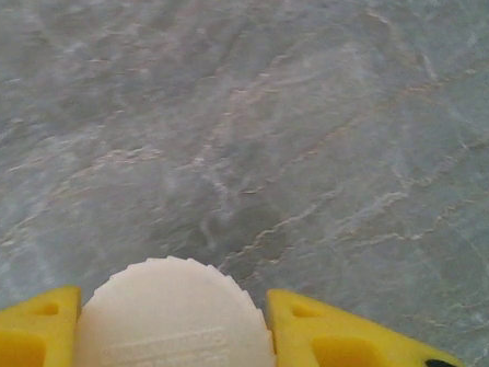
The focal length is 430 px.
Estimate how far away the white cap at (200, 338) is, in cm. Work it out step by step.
True size ~ 3.5 cm
Edge pixels: (77, 338), (270, 338)
Apparent size = 270 - 77 = 193 px
Distance = focal length * true size / apparent size = 430 * 3.5 / 193 = 7.8 cm
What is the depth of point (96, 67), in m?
0.174
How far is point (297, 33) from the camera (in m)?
0.166
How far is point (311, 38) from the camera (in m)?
0.165
